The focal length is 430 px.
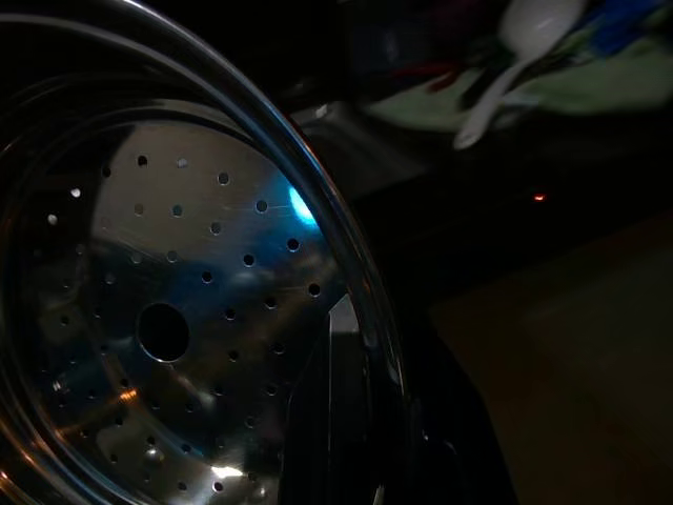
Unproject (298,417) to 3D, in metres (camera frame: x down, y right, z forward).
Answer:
(0.029, -0.007, 0.071)

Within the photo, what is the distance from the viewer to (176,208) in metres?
0.146

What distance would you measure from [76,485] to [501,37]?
495mm

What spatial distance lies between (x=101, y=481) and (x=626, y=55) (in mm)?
414

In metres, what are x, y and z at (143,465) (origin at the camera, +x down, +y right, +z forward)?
(0.090, -0.079, 0.168)

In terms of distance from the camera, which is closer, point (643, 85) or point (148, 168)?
point (148, 168)

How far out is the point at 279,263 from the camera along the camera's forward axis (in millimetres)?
141

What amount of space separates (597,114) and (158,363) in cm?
28.9

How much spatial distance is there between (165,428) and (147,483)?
0.025m

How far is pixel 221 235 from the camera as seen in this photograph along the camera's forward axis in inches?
5.63

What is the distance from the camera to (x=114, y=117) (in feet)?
0.450

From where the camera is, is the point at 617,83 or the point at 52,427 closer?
the point at 52,427

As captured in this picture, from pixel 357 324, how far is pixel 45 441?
6.49 inches

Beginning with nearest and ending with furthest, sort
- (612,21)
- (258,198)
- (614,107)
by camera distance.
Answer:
(258,198), (614,107), (612,21)

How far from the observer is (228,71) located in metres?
0.081

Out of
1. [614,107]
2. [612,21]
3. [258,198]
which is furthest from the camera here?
[612,21]

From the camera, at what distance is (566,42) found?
369 mm

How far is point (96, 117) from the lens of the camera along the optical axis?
5.38 inches

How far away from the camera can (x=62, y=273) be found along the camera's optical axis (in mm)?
160

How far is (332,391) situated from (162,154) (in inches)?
4.26

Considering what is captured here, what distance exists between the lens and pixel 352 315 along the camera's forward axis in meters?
0.085

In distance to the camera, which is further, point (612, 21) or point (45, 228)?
point (612, 21)

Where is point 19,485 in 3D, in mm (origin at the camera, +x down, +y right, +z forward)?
(95, -126, 164)
